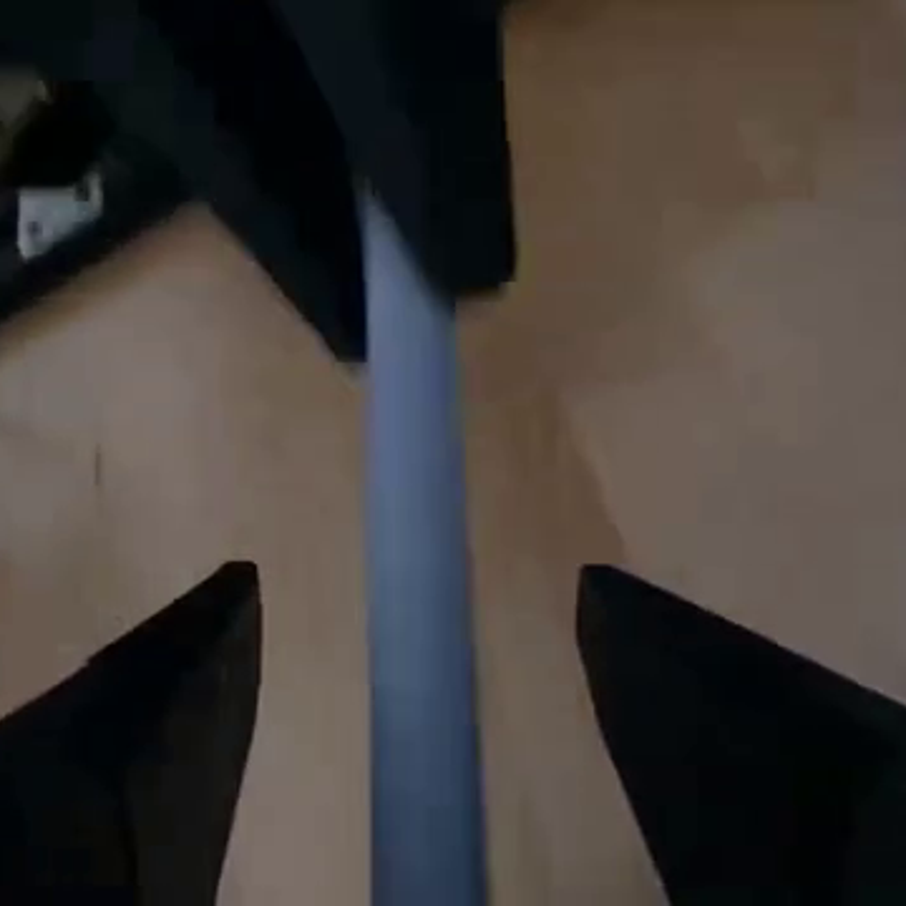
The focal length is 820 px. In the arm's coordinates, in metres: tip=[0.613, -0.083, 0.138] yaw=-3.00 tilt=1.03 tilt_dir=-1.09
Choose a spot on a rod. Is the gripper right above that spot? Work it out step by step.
Rod: at (408, 504)
Spot straight below the gripper: (618, 778)
Error right in the image ≈ 0.010 m, ignoring height (the point only appears left of the landing spot because of the viewpoint)
Error up in the image ≈ 0.001 m
Image right, in the arm's axes = (cos(yaw), sin(yaw)) = (cos(-3.00), sin(-3.00)) = (-0.990, -0.141)
Image up, in the arm's axes = (-sin(yaw), cos(yaw)) = (0.141, -0.990)
Move = error right × image right + error up × image up = 0.010 × (-0.990, -0.141) + 0.001 × (0.141, -0.990) = (-0.010, -0.002) m
Goal = tip + move = (0.613, -0.083) + (-0.010, -0.002) = (0.603, -0.085) m
Length of the move = √((-0.010)² + (-0.002)²) = 0.010 m
Lined up (within 0.02 m)? 0.010 < 0.02, so yes
